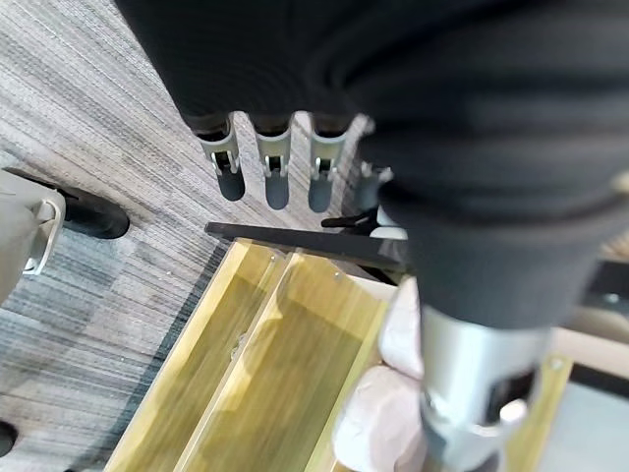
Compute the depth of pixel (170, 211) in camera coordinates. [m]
0.552m or so.

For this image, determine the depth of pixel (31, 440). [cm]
Roughly 47.6cm.

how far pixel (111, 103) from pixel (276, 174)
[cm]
About 48.9cm.

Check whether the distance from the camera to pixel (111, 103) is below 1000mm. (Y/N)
Y

